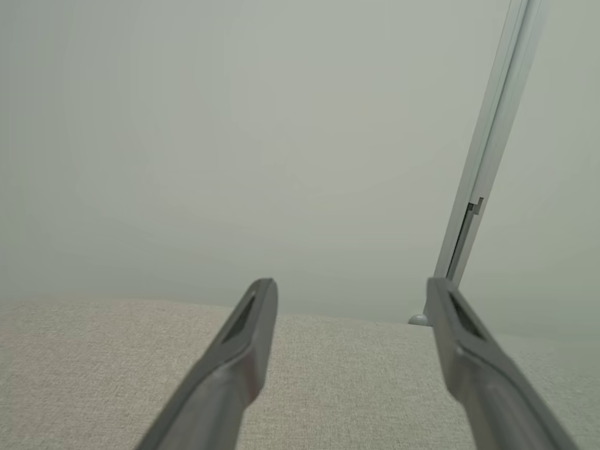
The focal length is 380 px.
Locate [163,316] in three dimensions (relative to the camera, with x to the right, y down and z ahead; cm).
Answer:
(-15.1, 10.3, 44.6)

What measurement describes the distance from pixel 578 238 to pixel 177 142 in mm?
781

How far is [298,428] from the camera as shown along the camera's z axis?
0.931 feet

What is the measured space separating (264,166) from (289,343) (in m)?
0.339

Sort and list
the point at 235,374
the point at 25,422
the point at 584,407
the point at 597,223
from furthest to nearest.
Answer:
the point at 597,223, the point at 584,407, the point at 25,422, the point at 235,374

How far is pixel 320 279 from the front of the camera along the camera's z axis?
0.725 m

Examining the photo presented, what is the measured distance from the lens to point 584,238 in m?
0.699

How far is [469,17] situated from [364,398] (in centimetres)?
59.6

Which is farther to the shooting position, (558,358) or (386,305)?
(386,305)

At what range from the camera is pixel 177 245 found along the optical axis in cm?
69.8

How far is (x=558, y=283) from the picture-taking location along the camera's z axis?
733 millimetres

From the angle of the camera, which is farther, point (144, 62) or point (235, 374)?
point (144, 62)

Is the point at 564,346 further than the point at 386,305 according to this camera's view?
No

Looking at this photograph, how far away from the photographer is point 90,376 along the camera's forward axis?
0.334m

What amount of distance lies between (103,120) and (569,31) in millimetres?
773

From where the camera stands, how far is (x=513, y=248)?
71.2cm

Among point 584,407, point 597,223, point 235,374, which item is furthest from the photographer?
point 597,223

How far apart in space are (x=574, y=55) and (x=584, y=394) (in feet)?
1.851

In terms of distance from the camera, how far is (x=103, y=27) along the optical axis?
58.4 cm

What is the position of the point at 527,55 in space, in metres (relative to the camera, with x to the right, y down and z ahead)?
(0.386, -0.293, 0.602)

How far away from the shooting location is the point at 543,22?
58.1 centimetres

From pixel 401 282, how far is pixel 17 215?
0.671 metres

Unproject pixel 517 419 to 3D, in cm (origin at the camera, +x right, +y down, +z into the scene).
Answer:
(3.7, 3.3, 5.8)
